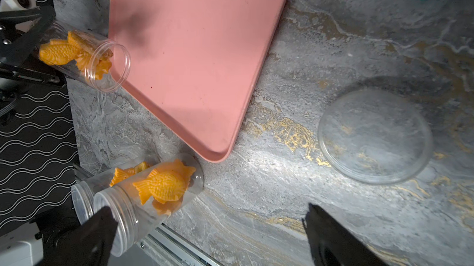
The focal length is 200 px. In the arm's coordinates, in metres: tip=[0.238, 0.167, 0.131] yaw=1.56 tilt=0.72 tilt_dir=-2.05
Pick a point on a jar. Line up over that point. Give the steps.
Jar: pixel (139, 217)
Spot straight below the gripper: (292, 145)
Gap right in the image ≈ -0.122 m
Gap up in the image ≈ -0.075 m
Image right, in the arm's axes = (cos(yaw), sin(yaw)) = (cos(1.56), sin(1.56)) = (0.011, 1.000)
Image up, in the arm's axes = (-sin(yaw), cos(yaw)) = (-1.000, 0.011)
Move = gap right × image right + gap up × image up = -0.122 × (0.011, 1.000) + (-0.075) × (-1.000, 0.011) = (0.074, -0.123) m
New position = tip + move = (0.238, 0.167) + (0.074, -0.123) = (0.312, 0.044) m
Distance to move = √(0.074² + (-0.123)²) = 0.144 m
Lined up before moving (within 0.02 m)? 0.144 ≥ 0.02, so no
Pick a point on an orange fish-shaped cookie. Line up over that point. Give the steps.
Orange fish-shaped cookie: pixel (165, 184)
Spot straight below the gripper: (292, 145)
Gap right in the image ≈ -0.133 m
Gap up in the image ≈ -0.061 m
Image right, in the arm's axes = (cos(yaw), sin(yaw)) = (cos(1.56), sin(1.56)) = (0.011, 1.000)
Image up, in the arm's axes = (-sin(yaw), cos(yaw)) = (-1.000, 0.011)
Move = gap right × image right + gap up × image up = -0.133 × (0.011, 1.000) + (-0.061) × (-1.000, 0.011) = (0.060, -0.134) m
New position = tip + move = (0.238, 0.167) + (0.060, -0.134) = (0.298, 0.033) m
Distance to move = √(0.060² + (-0.134)²) = 0.147 m
Lined up before moving (within 0.02 m)? 0.147 ≥ 0.02, so no
